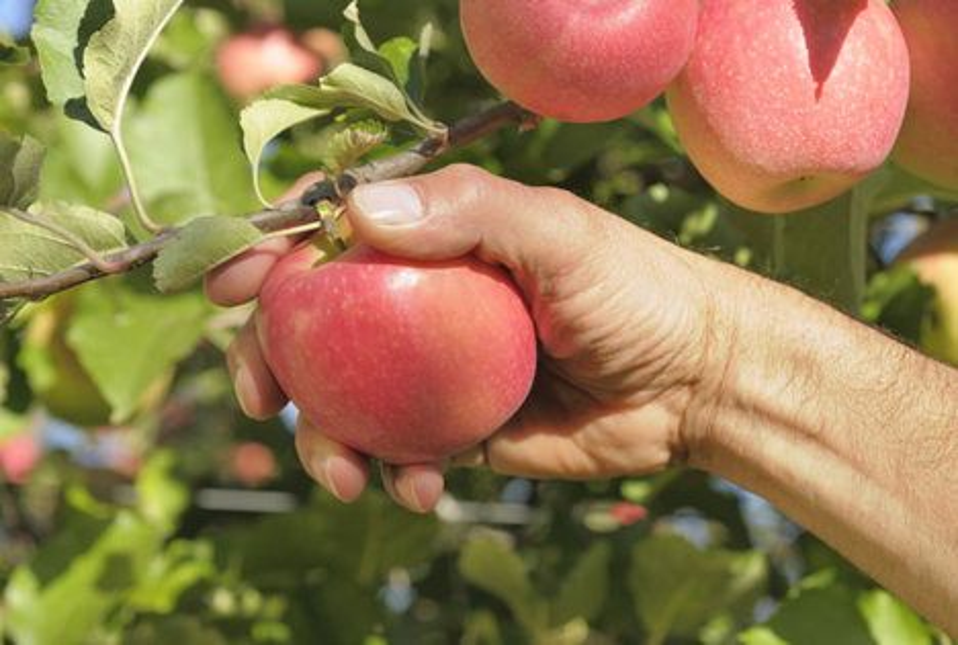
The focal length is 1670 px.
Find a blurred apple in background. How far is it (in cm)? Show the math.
Position in the image: (265, 62)
Endpoints: (218, 64), (324, 54)
Size in pixels = sqrt((324 - 218)**2 + (64 - 54)**2) = 106 px
Real size ~ 6.7 cm
Distance = focal length * real size / size in pixels = 1670 * 6.7 / 106 = 105.6 cm
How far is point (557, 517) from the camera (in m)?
1.013
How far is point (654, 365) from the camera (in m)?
0.702
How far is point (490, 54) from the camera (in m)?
0.586
